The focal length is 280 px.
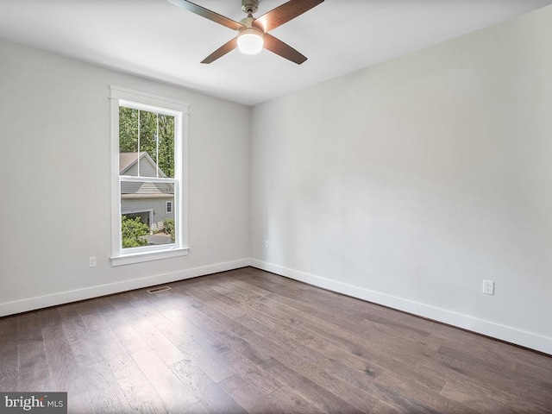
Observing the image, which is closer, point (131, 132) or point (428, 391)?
point (428, 391)

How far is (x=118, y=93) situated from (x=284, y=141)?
2.18 metres

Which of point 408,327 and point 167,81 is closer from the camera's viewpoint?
point 408,327

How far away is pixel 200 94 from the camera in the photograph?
158 inches

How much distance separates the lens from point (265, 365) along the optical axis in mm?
1921

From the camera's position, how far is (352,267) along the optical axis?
330 cm

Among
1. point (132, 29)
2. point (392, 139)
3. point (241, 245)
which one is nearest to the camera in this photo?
point (132, 29)

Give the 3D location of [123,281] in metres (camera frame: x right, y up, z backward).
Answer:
(-1.85, -0.91, -3.36)

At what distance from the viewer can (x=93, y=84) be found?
10.1 feet

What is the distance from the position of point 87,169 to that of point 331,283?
3.16 meters

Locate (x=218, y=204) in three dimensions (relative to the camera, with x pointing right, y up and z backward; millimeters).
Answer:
(-890, 33, -4277)

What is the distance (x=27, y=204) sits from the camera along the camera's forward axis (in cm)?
273

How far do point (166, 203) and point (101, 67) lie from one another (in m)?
1.75

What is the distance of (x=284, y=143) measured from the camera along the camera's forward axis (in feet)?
13.4

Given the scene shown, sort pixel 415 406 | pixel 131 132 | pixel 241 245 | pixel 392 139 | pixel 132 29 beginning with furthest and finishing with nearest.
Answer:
pixel 241 245 → pixel 131 132 → pixel 392 139 → pixel 132 29 → pixel 415 406

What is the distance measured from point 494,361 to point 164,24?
12.1 ft

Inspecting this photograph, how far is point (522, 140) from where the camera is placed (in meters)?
2.18

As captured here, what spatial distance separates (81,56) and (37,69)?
1.39 feet

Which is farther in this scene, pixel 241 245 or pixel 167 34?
pixel 241 245

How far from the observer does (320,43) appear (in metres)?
2.64

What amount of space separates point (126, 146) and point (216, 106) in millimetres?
1441

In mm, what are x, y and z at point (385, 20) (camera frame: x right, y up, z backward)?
(898, 1537, -2268)

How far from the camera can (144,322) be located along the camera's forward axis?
2576mm
